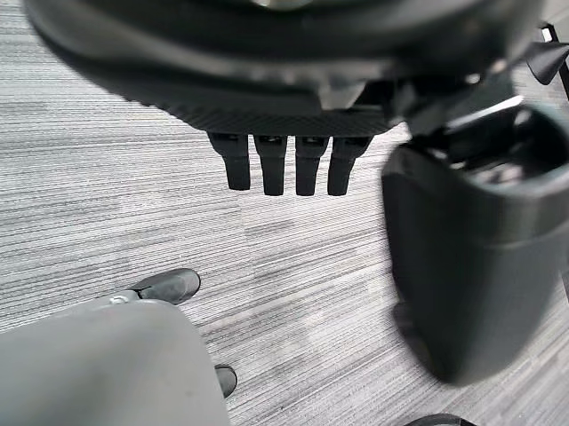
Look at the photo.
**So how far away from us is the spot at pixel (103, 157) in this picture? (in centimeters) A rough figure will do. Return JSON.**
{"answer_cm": 55}

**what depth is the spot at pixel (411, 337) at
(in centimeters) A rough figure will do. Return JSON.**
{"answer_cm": 11}

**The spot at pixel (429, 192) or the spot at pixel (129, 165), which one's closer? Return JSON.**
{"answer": "spot at pixel (429, 192)"}

